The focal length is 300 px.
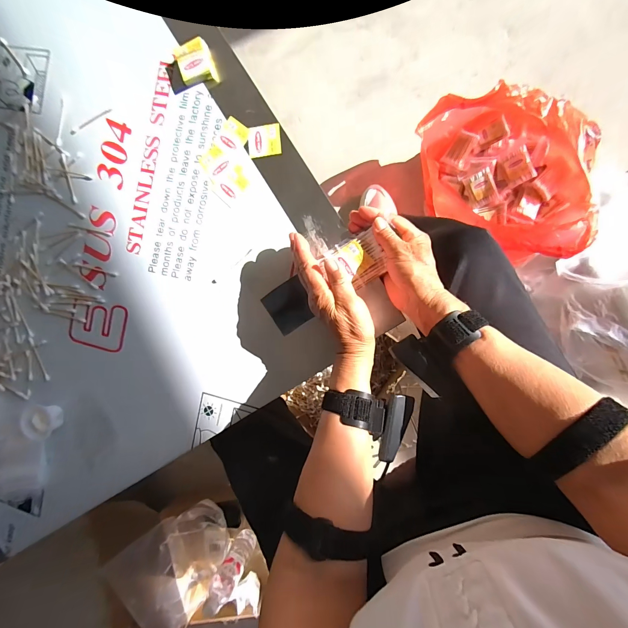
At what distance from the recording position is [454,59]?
2.585 feet

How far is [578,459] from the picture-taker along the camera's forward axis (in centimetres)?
22.4

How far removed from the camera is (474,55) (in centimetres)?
77.7

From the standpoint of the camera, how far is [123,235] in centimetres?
42.9

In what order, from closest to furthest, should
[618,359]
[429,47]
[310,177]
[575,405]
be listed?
[575,405] < [310,177] < [618,359] < [429,47]

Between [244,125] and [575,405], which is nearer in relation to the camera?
[575,405]

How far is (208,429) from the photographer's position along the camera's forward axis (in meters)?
0.419

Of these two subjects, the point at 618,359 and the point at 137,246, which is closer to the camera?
the point at 137,246

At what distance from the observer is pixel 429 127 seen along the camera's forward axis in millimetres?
705

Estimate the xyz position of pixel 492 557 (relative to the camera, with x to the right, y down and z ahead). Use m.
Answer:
(0.105, 0.143, 0.175)

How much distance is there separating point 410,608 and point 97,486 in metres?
0.488

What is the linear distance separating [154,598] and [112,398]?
2.544 ft

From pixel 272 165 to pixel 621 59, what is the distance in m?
0.935

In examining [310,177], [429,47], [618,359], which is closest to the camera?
[310,177]

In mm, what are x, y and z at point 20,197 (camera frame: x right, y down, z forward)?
(-442, -175, 451)

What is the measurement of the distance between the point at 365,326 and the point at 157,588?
1.038 metres

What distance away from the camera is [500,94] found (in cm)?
57.4

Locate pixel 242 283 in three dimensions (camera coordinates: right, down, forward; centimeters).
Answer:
(-9.7, -4.2, 40.7)

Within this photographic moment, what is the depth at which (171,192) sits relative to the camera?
16.42 inches

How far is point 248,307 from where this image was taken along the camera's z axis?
40.7cm

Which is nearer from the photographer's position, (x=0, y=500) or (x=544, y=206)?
(x=0, y=500)

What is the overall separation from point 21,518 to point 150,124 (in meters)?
0.636

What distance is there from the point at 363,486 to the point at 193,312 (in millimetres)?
305
